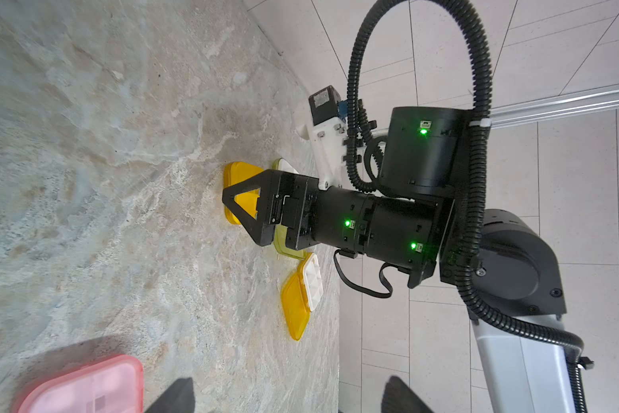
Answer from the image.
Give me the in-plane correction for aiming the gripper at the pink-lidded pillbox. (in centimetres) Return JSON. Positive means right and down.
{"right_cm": -13.8, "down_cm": 8.6}
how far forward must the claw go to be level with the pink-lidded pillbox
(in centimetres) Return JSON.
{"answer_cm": 4.3}
